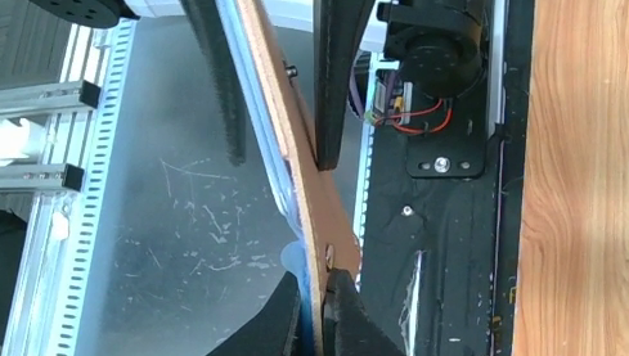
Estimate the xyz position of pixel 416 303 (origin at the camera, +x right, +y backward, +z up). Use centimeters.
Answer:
(8.7, -46.4, -10.8)

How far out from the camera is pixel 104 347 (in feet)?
2.020

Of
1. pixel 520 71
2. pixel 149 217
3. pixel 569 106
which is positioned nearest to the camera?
pixel 569 106

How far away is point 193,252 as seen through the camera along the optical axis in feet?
1.939

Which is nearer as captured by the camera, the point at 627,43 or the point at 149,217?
the point at 627,43

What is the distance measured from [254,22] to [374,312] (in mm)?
390

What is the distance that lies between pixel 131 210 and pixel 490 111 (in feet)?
1.361

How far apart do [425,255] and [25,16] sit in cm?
242.4

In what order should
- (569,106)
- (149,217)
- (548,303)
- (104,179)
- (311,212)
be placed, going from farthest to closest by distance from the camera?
(104,179)
(149,217)
(569,106)
(548,303)
(311,212)

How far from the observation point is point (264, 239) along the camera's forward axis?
554 millimetres

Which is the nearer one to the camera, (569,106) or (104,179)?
(569,106)

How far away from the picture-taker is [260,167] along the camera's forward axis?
58.1 cm

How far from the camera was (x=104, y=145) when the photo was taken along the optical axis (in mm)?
702

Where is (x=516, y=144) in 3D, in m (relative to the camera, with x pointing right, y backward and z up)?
(0.174, -0.470, 0.029)

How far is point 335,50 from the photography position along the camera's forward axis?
0.500 ft

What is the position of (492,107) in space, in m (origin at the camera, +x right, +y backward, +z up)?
(0.155, -0.479, 0.062)

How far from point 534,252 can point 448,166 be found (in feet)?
0.335

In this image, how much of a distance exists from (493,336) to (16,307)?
584mm

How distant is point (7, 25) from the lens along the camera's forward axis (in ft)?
7.986

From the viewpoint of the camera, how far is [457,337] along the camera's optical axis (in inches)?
17.41

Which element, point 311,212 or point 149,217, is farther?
point 149,217

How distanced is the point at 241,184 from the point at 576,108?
330 millimetres

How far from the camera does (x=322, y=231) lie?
0.127m
